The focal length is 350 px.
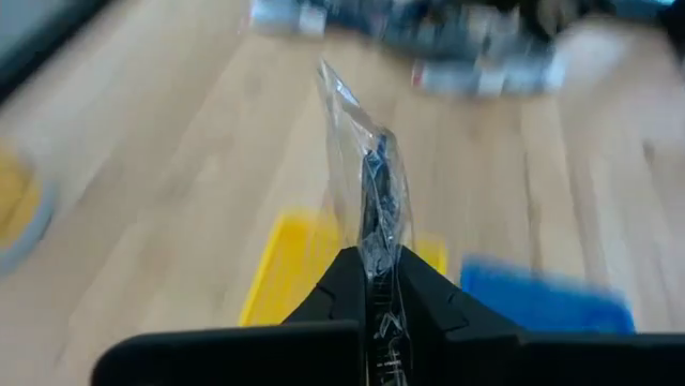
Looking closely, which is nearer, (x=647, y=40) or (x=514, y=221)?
(x=514, y=221)

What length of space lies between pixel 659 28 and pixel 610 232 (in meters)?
0.419

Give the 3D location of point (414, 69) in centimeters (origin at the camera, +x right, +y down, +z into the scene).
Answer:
(8.2, -15.0, 40.7)

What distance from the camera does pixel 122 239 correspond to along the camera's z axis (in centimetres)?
26.3

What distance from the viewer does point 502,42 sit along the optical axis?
0.441m

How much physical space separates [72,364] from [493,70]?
18.45 inches

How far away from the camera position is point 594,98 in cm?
42.1

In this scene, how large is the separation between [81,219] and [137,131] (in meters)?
0.093

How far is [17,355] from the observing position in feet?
0.715

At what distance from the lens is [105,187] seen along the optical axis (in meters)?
0.284

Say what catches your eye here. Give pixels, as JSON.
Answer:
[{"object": "clear wrapper", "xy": [368, 183]}]

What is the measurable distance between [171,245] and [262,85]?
189 millimetres

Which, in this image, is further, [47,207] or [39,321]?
[47,207]

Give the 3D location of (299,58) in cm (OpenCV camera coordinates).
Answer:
(-5.2, -15.7, 39.3)

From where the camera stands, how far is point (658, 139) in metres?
0.396

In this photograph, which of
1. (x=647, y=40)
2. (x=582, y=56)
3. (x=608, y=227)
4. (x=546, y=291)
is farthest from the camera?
(x=647, y=40)

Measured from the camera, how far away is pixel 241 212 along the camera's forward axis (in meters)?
0.287

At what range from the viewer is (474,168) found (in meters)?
0.340
